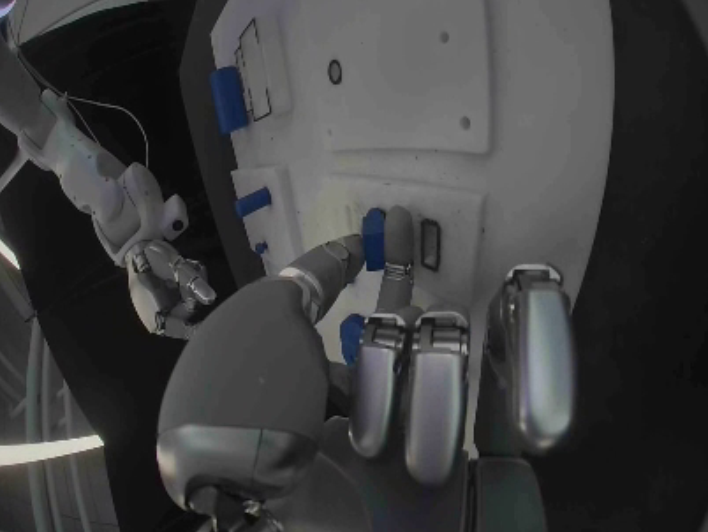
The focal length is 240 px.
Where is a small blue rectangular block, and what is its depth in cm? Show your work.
Pixel: (228, 96)
Edges: (222, 67), (235, 130)
Apparent size = √((235 − 222)² + (130 − 67)²) = 64 px
True size ≈ 6.0 cm
Depth = focal length × true size / apparent size = 240 × 6.0 / 64 = 22.5 cm
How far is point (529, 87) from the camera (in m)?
0.065
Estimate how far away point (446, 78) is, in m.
0.082
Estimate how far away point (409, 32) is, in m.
0.083
